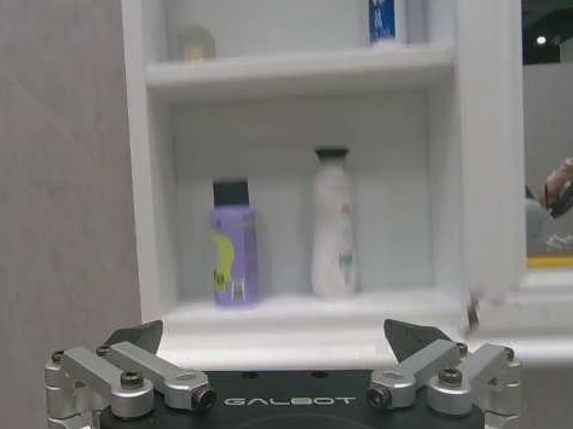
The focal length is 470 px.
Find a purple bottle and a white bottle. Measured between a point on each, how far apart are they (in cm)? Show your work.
Purple bottle: pixel (233, 245), depth ≈ 44.1 cm
White bottle: pixel (331, 224), depth ≈ 45.1 cm
Gap in the image plane ≈ 9.5 cm
Depth gap = 45.1 − 44.1 = 1.0 cm
Total distance = √(gap in the image plane² + depth gap²) = √(9.5² + 1.0²) = 9.6 cm
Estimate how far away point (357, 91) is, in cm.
47.8
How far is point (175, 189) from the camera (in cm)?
50.1
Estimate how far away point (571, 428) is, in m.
0.487
